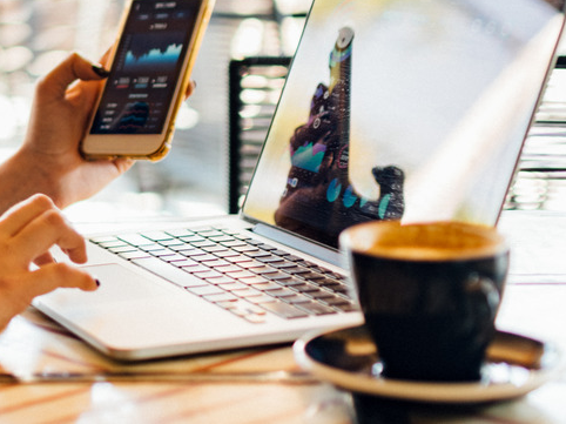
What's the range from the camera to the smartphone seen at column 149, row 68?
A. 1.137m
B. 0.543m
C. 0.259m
A
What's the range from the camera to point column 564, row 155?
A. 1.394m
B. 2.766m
A
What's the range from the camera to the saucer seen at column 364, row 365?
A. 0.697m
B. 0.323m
A
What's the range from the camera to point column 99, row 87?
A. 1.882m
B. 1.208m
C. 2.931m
B
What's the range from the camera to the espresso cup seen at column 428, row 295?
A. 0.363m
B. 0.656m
B
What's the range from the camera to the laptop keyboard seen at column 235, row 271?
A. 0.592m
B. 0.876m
B
